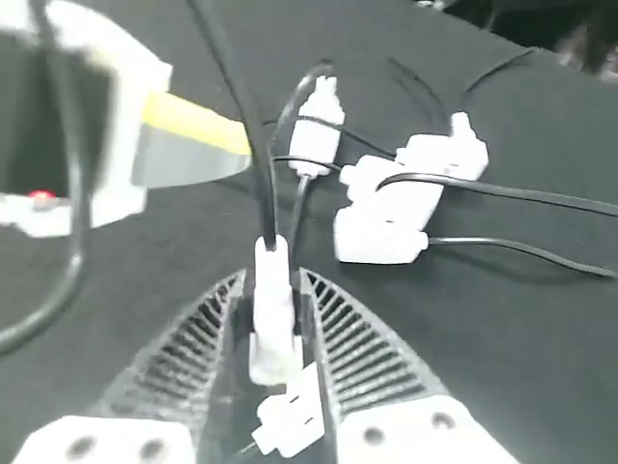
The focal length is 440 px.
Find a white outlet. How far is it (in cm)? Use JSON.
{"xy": [288, 423], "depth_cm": 22.7}
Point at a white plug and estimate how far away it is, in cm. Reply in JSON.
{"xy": [272, 320], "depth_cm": 12.5}
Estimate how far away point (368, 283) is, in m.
0.272
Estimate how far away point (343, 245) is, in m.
0.265
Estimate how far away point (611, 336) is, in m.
0.265
